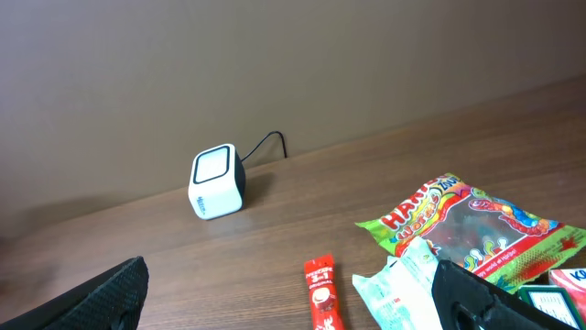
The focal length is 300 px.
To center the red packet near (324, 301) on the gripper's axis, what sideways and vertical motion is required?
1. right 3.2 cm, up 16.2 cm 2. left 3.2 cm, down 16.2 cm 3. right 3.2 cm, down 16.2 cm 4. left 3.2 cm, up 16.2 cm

3

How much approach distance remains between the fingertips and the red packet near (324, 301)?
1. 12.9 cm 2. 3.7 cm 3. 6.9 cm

1

